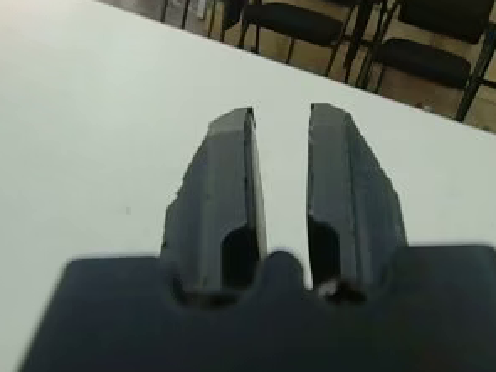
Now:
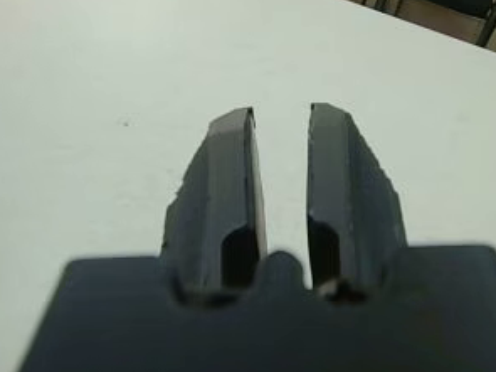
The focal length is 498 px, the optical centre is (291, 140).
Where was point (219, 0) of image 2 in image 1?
[213, 84]
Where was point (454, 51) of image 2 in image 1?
[438, 129]
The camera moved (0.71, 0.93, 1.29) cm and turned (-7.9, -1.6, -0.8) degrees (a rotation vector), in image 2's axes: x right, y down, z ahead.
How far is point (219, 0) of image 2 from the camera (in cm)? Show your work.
In image 1: (213, 84)
Lens distortion: small
With the camera's turn undone = (213, 84) rotated by (7.9, 1.6, 0.8) degrees = (227, 12)
Disparity in y = 12 - 0 = 12 px
Pixels from centre = 12 - 140 = -128 px
Depth = (focal length * move down - pixels from centre * move ahead) / disparity = (498 * 0.93 - (-128) * 1.29) / 12 = (463.14 - (-165.12)) / 12 = 628.26 / 12 = 52.4 cm
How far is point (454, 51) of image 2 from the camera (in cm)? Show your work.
In image 1: (438, 129)
Lens distortion: small
With the camera's turn undone = (438, 129) rotated by (7.9, 1.6, 0.8) degrees = (456, 61)
Disparity in y = 61 - 51 = 10 px
Pixels from centre = 61 - 140 = -79 px
Depth = (focal length * move down - pixels from centre * move ahead) / disparity = (498 * 0.93 - (-79) * 1.29) / 10 = (463.14 - (-101.91)) / 10 = 565.05 / 10 = 56.5 cm
